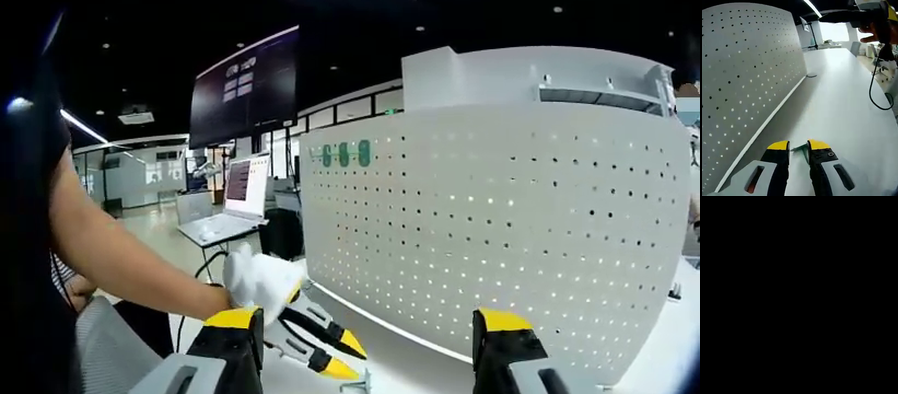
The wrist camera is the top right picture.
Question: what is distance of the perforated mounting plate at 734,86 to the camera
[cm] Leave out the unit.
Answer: 14.1

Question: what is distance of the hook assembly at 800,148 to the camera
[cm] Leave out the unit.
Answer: 14.5

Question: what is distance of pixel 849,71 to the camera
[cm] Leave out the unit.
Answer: 40.3

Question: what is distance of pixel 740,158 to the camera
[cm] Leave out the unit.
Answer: 13.8

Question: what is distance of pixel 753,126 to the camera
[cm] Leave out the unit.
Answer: 19.0

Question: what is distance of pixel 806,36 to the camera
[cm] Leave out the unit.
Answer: 375.5

